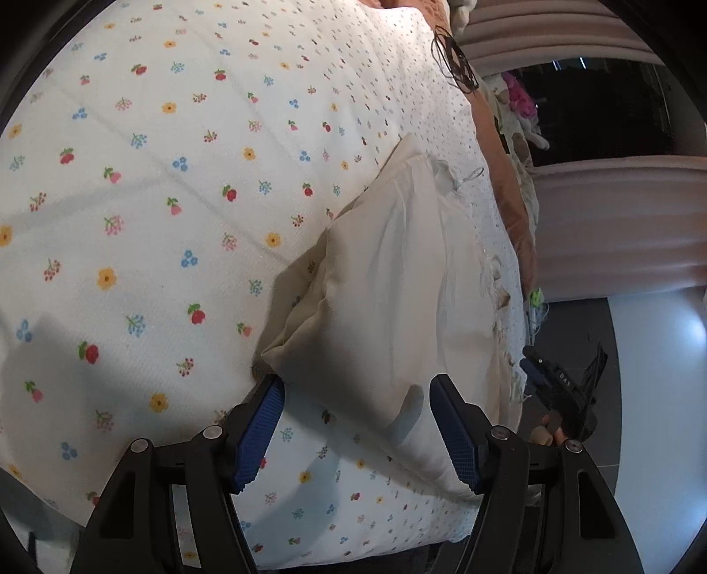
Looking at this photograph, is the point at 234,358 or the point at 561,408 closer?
the point at 234,358

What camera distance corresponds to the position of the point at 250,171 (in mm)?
109

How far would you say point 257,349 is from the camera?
0.11 m

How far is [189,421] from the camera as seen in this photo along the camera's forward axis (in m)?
0.08

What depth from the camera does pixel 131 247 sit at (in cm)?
6.8

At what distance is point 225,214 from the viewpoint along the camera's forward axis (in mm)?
100

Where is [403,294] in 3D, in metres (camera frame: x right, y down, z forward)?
(0.027, -0.007, 0.152)

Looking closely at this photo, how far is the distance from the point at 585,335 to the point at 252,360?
2298 mm

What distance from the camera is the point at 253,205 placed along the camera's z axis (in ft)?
0.36

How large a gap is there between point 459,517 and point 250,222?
45.9 cm

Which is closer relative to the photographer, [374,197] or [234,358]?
[234,358]

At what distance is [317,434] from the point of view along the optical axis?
0.430 feet

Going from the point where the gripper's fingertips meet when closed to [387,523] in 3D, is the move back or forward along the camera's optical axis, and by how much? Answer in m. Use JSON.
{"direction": "forward", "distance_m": 0.043}

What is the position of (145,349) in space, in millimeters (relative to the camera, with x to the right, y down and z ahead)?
(-71, 14, 72)

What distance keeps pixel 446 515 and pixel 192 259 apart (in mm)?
388

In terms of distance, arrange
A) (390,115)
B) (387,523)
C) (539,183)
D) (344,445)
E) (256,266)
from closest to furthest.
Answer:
1. (256,266)
2. (344,445)
3. (387,523)
4. (390,115)
5. (539,183)

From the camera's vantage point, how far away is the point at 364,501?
155 mm

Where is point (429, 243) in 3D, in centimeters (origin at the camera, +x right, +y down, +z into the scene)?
(5.4, -4.7, 19.1)

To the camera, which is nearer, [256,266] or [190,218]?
[190,218]

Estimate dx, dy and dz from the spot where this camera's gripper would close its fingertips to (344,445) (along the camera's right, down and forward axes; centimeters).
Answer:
(-0.6, 4.7, 1.5)

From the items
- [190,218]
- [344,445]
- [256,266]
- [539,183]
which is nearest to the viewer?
[190,218]

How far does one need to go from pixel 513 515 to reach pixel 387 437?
10.0cm

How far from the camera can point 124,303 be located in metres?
0.07

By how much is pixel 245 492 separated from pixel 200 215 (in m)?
0.12

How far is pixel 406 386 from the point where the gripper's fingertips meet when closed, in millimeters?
30

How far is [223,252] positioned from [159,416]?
68 mm

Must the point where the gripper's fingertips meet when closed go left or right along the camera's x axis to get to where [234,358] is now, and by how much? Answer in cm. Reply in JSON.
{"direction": "left", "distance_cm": 4.8}
